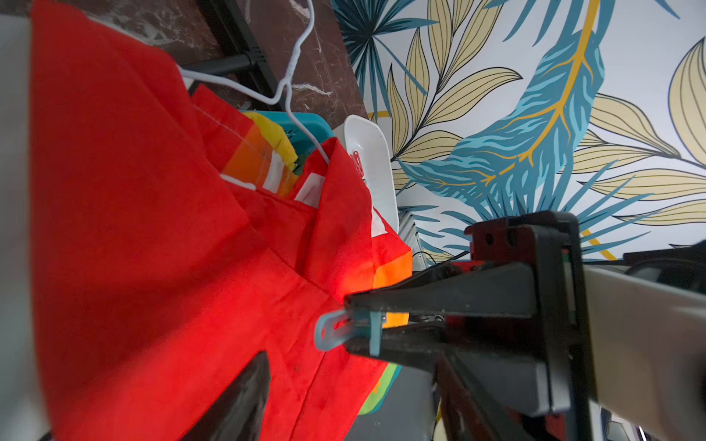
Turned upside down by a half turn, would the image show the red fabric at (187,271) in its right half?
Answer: Yes.
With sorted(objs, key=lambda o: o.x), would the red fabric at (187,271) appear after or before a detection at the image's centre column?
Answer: Before.
